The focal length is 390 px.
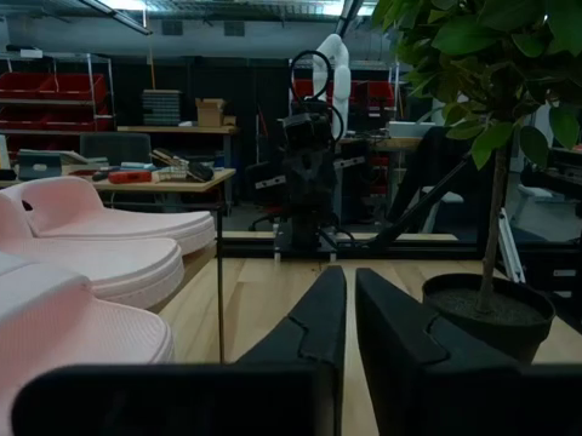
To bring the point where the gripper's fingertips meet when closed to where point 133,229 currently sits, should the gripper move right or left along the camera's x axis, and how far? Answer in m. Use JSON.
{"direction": "left", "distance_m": 0.145}

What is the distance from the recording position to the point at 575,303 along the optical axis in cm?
80.4

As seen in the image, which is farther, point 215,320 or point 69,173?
point 69,173

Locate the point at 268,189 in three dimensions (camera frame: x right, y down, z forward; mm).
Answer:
(-34, -44, 613)

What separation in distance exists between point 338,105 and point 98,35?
11.822 feet

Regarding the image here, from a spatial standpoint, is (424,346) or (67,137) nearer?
(424,346)

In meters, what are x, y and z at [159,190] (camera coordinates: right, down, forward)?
(-0.652, -0.135, 1.996)

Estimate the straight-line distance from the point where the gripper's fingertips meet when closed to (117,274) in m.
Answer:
0.177

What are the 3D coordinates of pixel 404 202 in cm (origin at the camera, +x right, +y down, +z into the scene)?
(70.0, -9.3, 238.6)

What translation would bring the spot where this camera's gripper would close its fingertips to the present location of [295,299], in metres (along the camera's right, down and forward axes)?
(-0.009, 0.106, 0.495)

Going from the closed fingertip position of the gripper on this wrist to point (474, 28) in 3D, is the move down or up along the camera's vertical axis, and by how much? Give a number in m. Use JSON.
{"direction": "up", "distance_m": 0.143}

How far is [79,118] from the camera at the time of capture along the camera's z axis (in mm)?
4415

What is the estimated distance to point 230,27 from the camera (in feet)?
15.585

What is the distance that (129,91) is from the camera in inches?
181.00

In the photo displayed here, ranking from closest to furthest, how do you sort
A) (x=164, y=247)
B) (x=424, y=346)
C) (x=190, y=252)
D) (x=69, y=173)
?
1. (x=424, y=346)
2. (x=164, y=247)
3. (x=190, y=252)
4. (x=69, y=173)

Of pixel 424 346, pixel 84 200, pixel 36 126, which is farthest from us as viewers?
pixel 36 126

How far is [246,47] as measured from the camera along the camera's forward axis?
15.589ft

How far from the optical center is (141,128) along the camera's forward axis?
4526mm

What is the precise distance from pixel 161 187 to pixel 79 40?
3669 millimetres

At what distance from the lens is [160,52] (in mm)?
4669

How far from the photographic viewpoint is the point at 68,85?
4448 millimetres

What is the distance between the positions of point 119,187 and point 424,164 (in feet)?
5.447

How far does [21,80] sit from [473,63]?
532.9 cm

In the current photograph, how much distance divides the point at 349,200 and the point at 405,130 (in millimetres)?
973

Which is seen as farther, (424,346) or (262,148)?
(262,148)

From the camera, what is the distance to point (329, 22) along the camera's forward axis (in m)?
4.841

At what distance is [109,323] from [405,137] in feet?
7.974
